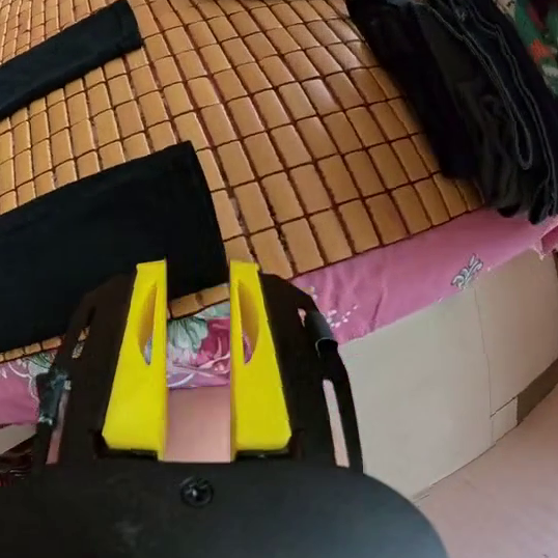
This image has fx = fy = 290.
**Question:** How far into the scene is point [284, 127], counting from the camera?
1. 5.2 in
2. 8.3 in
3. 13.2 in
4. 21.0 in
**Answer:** 2

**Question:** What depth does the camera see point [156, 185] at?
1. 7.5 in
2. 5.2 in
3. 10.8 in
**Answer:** 1

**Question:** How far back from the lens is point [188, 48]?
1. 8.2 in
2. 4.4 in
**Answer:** 1

